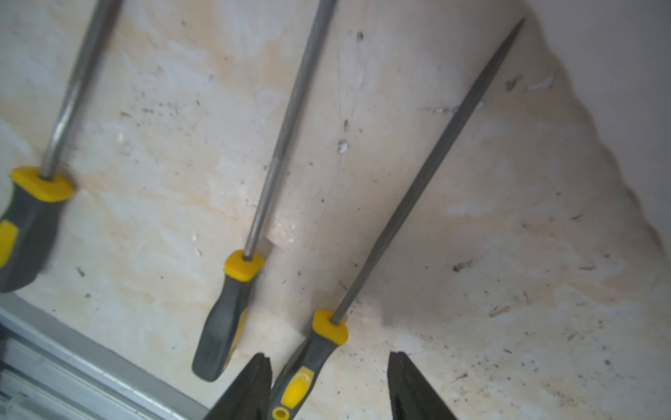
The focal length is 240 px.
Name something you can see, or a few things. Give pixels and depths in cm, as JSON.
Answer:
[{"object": "files", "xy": [267, 189], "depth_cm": 9.1}]

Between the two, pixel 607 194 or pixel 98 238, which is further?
pixel 98 238

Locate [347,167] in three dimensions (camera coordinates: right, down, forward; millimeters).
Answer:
(6, -17, 86)

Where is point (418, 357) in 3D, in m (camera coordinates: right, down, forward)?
(0.040, 0.060, 0.108)

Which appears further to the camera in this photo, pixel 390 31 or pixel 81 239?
pixel 81 239

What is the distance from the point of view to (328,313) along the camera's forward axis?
10.5cm

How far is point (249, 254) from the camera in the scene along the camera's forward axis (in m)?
0.096

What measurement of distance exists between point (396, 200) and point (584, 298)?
0.082 m

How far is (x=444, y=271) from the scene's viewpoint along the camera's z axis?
0.094 m

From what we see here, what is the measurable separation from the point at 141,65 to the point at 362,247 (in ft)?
0.333

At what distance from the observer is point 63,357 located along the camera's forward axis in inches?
5.16

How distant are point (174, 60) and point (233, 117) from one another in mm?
26

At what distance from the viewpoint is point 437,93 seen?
7.6cm

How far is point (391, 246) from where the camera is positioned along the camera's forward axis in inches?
3.67

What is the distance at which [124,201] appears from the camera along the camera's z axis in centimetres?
10.0

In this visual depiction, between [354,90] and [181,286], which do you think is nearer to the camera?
[354,90]

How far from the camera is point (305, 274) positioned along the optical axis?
10.1 cm

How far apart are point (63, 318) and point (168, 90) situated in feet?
0.434
